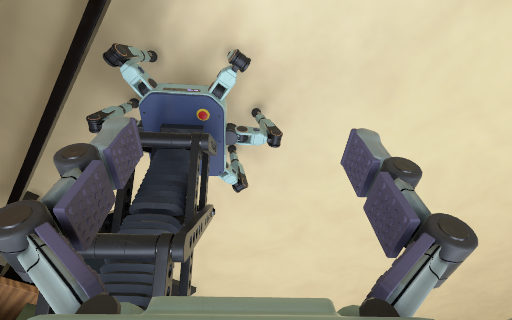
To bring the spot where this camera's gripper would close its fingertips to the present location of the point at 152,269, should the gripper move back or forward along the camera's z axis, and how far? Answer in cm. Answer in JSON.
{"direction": "forward", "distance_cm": 42.8}

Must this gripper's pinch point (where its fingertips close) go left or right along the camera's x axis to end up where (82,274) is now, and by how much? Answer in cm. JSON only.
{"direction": "left", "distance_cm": 3.7}

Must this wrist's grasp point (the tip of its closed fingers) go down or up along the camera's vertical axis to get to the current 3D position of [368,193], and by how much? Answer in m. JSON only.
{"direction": "down", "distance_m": 0.026}

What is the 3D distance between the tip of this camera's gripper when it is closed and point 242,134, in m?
0.935

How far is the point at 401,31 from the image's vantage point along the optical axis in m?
1.095

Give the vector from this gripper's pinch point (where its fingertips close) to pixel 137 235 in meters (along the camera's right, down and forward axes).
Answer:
(-0.211, 0.148, 0.349)

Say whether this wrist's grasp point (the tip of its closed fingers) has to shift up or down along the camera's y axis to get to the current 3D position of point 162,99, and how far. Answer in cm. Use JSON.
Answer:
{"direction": "up", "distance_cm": 20.3}

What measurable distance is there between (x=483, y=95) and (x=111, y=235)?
1.619 meters

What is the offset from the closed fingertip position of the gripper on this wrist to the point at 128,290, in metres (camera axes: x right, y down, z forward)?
(-0.246, 0.267, 0.388)

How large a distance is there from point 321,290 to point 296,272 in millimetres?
391

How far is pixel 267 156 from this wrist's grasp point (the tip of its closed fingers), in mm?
1331

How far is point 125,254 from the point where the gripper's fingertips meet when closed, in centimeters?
43.7

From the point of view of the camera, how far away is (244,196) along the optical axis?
1652mm

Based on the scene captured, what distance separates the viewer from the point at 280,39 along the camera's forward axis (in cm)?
110.6

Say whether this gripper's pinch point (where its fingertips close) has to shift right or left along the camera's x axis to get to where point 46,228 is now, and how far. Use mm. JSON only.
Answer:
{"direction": "left", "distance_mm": 54}

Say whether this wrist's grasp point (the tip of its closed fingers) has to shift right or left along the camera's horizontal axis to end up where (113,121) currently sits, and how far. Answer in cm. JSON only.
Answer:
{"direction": "left", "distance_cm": 5.9}

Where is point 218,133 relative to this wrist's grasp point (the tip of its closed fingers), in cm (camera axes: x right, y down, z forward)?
(-13.9, -9.2, 89.3)

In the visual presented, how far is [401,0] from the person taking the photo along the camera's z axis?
102.8 centimetres

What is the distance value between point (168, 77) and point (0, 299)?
1.731 m

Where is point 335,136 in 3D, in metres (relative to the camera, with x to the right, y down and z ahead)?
(0.415, -0.123, 1.398)
